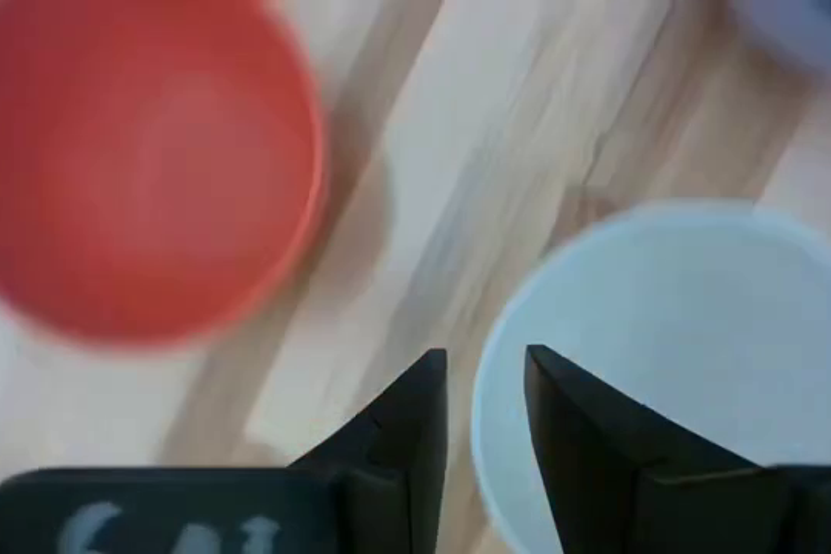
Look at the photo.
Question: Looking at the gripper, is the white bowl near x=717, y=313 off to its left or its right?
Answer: right

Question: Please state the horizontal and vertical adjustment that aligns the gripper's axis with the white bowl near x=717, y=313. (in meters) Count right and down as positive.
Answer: 0.098, 0.021

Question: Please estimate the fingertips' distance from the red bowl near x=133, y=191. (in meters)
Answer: 0.212

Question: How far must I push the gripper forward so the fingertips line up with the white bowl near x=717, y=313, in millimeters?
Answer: 79

